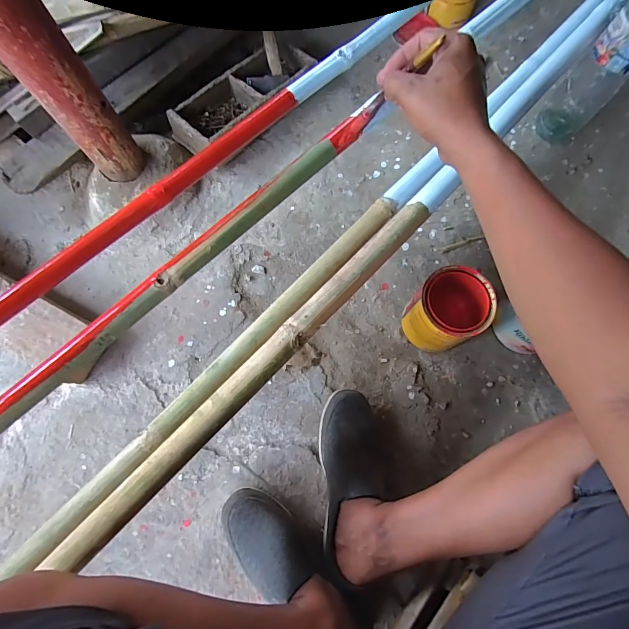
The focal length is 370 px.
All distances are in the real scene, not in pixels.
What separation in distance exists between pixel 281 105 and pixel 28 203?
19.98 inches

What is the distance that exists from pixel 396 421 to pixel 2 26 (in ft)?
2.312

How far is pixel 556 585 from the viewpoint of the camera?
338 mm

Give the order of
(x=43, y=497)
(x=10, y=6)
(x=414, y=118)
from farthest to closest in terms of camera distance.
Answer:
(x=43, y=497), (x=10, y=6), (x=414, y=118)

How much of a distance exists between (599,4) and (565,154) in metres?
0.246

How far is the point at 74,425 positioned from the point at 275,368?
40.9 cm

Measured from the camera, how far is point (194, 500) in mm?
594

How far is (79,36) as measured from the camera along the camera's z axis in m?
0.581

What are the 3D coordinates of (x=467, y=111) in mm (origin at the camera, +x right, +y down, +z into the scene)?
(131, -174, 320)

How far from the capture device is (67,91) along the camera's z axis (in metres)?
0.475

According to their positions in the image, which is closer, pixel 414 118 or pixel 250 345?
pixel 414 118

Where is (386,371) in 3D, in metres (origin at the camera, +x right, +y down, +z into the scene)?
(0.126, 0.099, 0.650)

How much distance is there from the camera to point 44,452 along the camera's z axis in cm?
61.0

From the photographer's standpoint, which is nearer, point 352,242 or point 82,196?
point 352,242

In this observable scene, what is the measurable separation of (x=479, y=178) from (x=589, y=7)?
66.7 centimetres

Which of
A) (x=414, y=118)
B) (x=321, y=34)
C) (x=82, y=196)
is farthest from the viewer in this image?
(x=321, y=34)

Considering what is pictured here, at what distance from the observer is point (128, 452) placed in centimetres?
41.4

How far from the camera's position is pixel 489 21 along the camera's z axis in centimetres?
61.0

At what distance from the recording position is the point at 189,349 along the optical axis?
2.137 feet

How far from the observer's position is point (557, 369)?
0.938 feet

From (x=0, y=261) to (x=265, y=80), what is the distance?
0.606m

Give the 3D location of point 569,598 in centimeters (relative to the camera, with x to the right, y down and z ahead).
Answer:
(22.3, 24.8, 32.7)

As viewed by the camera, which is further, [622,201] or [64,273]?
[622,201]
